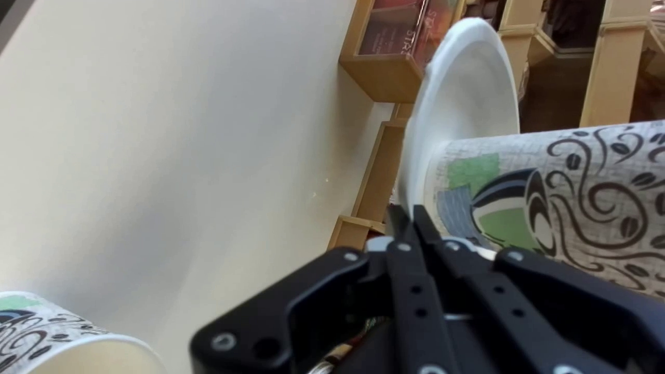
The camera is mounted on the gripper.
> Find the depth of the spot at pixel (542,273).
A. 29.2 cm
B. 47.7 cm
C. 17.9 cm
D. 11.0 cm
D
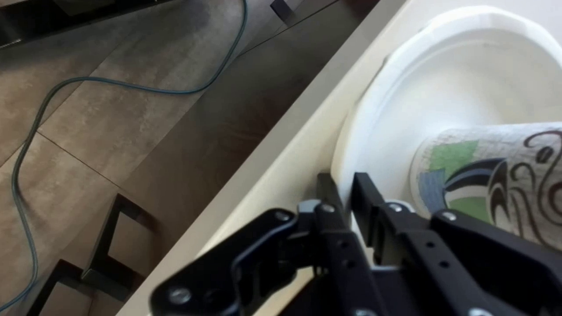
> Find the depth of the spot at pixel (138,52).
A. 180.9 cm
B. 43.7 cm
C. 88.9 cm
C
